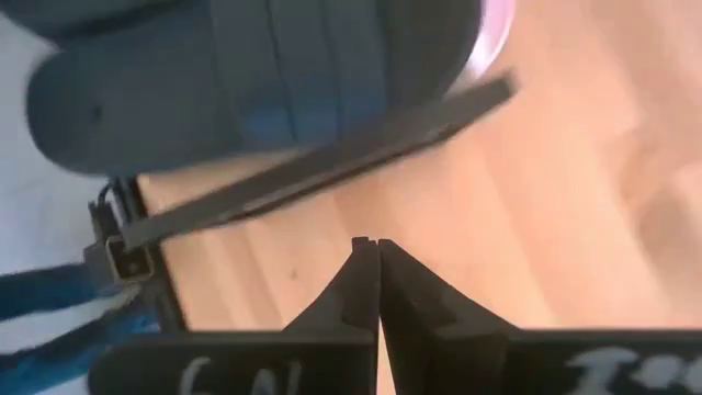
Determine whether pixel 455,312 or pixel 536,249 is closer to the camera. Answer in a sentence.

In the depth comparison of pixel 455,312 and pixel 536,249, the closer one is pixel 455,312.

What's the depth of pixel 423,234 in this frame? No need to be exact. Answer in a sentence.

The range from the camera to pixel 423,234 is 33 centimetres.

Give me the range from the camera to pixel 414,229. No need to be exact. Answer in a sentence.

The range from the camera to pixel 414,229 is 33 centimetres.

Pixel 411,266 and pixel 419,213: how much farther off is the second one? No need to be exact. Answer in a sentence.

The additional distance from the camera to pixel 419,213, beyond pixel 411,266, is 25 centimetres.

Is pixel 289,281 in excess of 18 centimetres from the lens? Reply YES or NO.

YES

